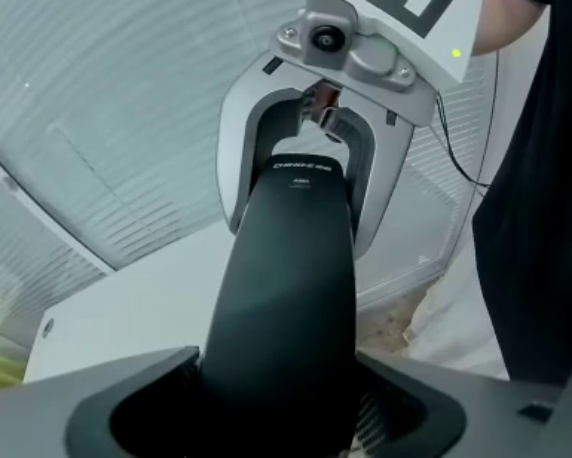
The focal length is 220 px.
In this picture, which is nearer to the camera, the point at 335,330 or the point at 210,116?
the point at 335,330

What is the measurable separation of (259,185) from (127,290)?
1.514 feet

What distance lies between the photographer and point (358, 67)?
3.99 inches

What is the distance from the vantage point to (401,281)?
842 mm

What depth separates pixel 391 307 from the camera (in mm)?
871

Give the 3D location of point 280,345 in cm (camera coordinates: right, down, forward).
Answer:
(-0.2, 5.1, 9.0)

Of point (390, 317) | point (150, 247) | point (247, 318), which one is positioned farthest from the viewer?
point (390, 317)

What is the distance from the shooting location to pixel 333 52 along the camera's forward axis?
0.099m

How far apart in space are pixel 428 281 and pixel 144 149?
1.069 m

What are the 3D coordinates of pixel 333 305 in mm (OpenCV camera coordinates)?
(23, 36, 101)

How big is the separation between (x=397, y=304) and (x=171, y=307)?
2.849 feet

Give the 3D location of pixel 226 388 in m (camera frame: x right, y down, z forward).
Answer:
(-0.024, 0.066, 0.077)

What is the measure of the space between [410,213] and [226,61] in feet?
1.960

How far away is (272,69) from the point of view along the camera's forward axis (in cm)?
11.3

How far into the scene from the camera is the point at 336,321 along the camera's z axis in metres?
0.097

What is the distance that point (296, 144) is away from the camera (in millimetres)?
423

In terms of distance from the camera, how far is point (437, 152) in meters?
0.495

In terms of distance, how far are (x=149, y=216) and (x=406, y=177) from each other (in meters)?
0.613

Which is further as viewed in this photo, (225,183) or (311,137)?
(311,137)

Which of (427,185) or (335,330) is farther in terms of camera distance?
(427,185)

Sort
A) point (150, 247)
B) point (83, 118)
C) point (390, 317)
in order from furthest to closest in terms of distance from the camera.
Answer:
point (390, 317) > point (150, 247) > point (83, 118)

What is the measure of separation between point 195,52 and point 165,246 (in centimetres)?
38.5

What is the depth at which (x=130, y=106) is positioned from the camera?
0.936 feet
